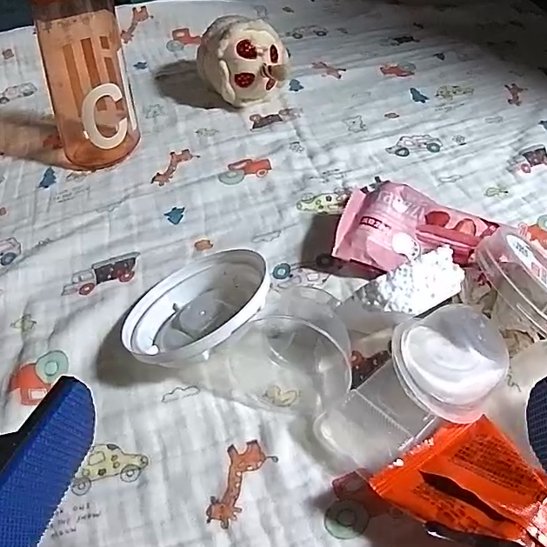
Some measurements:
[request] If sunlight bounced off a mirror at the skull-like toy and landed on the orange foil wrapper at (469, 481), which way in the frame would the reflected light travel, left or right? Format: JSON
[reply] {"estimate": "right"}
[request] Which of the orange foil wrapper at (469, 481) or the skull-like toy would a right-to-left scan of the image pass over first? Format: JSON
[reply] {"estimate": "the orange foil wrapper"}
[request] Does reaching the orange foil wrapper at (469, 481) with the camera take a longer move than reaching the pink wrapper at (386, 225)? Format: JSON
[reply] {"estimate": "no"}
